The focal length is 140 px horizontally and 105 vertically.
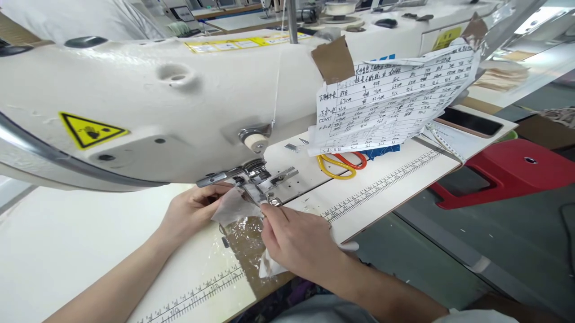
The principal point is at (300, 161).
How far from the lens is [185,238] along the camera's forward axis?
0.197 meters

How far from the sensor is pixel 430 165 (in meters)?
0.282

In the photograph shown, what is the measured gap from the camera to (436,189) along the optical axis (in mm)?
884

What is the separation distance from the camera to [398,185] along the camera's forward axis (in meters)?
0.262

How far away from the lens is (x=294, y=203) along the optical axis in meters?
0.252

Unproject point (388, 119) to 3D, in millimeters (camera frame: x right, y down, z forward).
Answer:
(115, -72, 185)

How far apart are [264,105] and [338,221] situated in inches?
9.45

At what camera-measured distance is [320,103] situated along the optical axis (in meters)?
0.111

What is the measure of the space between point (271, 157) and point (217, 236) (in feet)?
0.672

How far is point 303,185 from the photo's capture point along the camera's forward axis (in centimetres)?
27.1

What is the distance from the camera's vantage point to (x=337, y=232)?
0.721 feet

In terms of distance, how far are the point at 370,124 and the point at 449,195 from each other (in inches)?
43.91

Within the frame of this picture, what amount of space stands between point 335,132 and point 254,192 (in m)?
0.199

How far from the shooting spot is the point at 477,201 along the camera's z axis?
87.1 cm

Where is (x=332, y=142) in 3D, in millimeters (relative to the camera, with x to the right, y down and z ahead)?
(41, -33, 184)

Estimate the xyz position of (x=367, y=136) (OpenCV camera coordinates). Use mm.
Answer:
(97, -49, 205)
